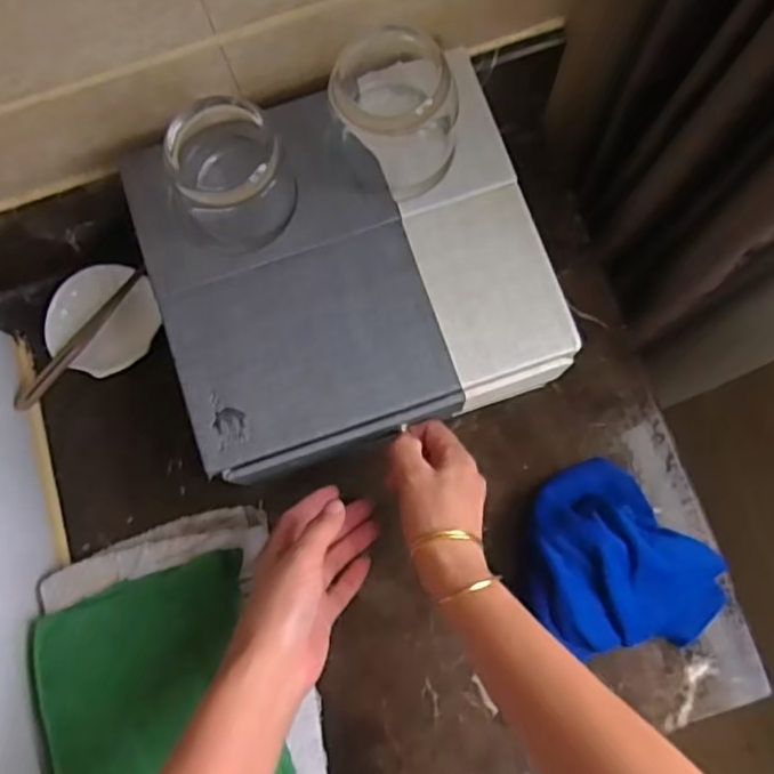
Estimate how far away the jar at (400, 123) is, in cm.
42.4
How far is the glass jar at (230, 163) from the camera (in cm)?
43.2
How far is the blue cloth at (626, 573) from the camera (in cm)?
51.6
